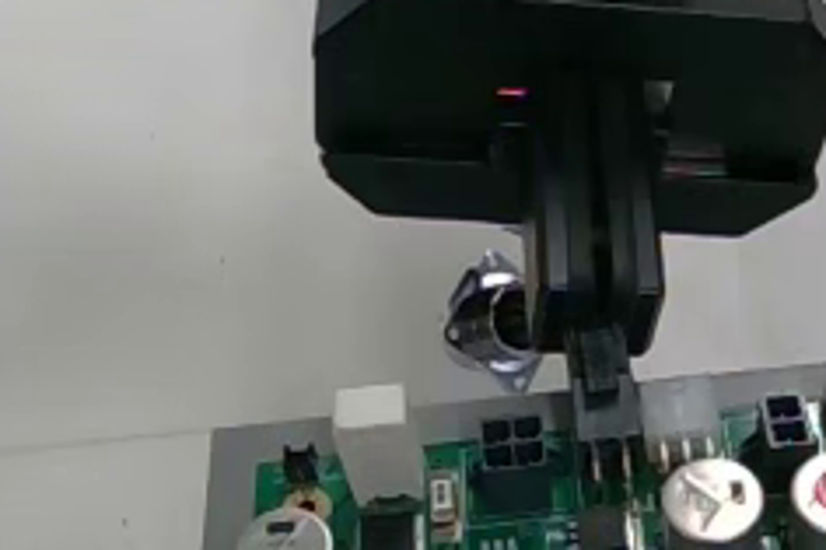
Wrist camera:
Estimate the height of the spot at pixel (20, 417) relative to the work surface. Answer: Its height is 0.0 cm.
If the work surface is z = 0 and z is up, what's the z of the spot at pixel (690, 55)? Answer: Its height is 18.1 cm.
